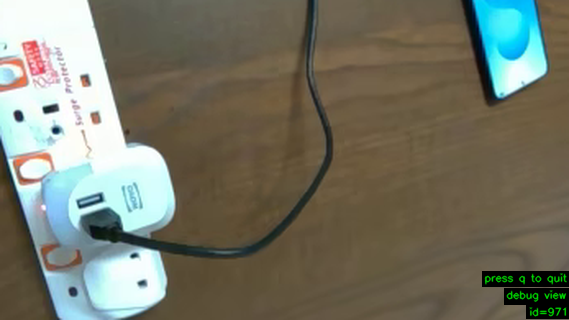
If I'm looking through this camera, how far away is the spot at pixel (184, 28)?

about 0.350 meters

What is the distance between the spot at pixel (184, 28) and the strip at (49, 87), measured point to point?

about 0.096 meters

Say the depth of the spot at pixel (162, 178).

about 0.303 meters

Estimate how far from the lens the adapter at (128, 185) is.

about 0.292 meters

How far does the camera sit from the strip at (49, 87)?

about 0.297 meters

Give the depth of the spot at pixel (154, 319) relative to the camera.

about 0.369 meters

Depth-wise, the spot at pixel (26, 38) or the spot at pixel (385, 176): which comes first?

the spot at pixel (26, 38)

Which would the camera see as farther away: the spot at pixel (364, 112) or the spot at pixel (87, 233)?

the spot at pixel (364, 112)

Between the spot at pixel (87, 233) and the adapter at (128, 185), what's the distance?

about 0.033 meters

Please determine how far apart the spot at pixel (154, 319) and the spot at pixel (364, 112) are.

about 0.218 meters

